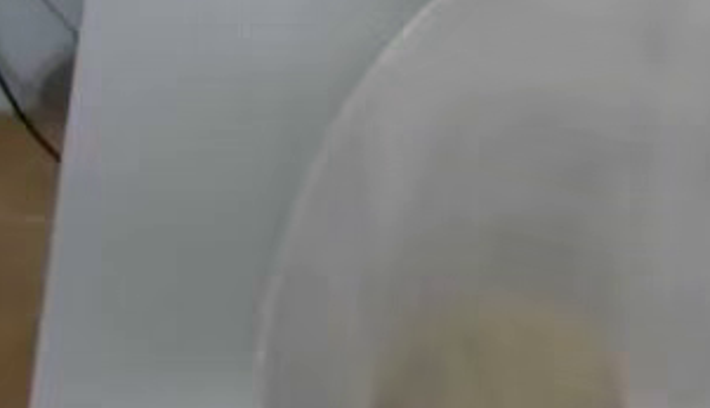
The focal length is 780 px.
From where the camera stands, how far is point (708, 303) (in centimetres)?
23.9

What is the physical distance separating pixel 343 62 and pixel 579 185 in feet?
0.273

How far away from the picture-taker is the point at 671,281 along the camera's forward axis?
0.239 meters

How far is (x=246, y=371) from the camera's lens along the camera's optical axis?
0.817 feet

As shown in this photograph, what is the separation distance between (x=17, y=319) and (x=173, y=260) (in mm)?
894

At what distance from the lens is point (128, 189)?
9.96 inches

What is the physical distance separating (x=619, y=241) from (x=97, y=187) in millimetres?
163

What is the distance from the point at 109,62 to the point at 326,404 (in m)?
0.123

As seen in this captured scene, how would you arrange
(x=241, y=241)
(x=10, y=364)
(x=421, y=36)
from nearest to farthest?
(x=421, y=36)
(x=241, y=241)
(x=10, y=364)

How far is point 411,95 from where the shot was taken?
229 millimetres

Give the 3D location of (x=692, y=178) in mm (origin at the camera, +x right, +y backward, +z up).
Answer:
(109, -238, 9)

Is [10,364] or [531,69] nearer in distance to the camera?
[531,69]

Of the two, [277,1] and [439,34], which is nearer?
[439,34]

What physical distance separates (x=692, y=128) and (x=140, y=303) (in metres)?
0.182

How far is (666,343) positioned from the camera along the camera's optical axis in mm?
239

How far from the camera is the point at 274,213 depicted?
251mm

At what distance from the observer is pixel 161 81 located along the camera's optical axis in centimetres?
25.4

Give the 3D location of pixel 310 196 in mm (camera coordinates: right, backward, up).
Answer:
(-12, -231, 2)

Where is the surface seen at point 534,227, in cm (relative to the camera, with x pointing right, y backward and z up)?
(5.6, -23.9, -0.7)

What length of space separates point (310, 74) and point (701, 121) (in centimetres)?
12.5

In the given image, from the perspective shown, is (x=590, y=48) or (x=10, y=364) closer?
(x=590, y=48)

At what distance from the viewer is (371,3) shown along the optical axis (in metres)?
0.252

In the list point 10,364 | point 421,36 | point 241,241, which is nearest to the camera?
point 421,36
